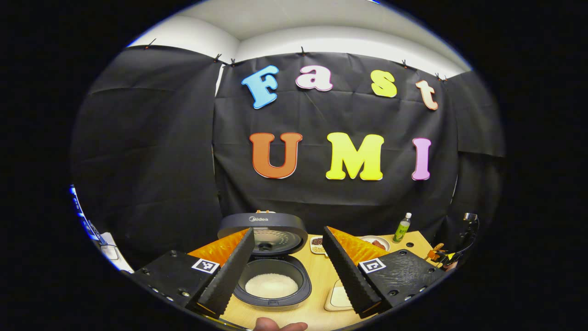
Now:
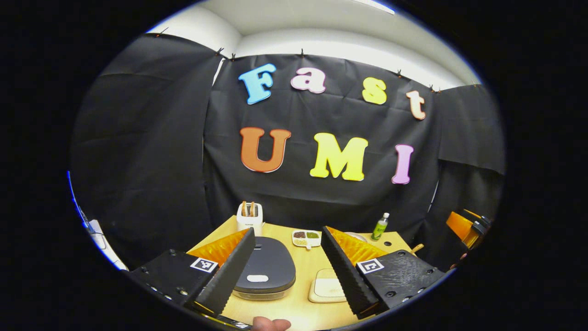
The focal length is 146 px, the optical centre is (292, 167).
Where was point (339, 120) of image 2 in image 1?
[351, 117]
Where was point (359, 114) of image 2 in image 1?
[371, 109]
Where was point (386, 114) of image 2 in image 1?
[399, 107]
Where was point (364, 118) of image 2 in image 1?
[377, 113]
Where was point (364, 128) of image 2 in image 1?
[377, 124]
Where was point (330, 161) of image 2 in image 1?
[346, 161]
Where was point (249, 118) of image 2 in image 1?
[257, 123]
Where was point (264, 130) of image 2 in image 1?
[274, 135]
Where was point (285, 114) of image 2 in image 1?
[294, 116]
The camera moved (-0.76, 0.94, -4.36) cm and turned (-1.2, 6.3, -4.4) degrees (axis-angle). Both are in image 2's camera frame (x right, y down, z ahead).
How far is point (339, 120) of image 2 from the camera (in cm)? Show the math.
Same point in image 1: (351, 117)
Lens distortion: too large to triangulate
Estimated depth ≈ 81.2 cm
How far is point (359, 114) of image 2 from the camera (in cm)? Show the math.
Same point in image 1: (371, 109)
Lens distortion: too large to triangulate
Estimated depth ≈ 78.0 cm
